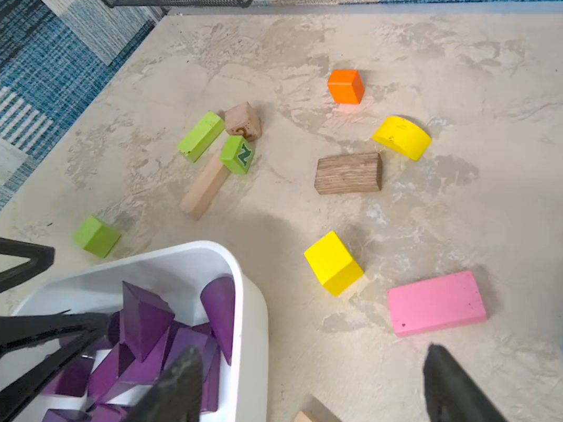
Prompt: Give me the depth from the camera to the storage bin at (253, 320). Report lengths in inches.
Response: The storage bin at (253, 320) sits about 10.1 in away.

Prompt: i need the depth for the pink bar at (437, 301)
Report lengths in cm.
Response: Estimated at 24.2 cm.

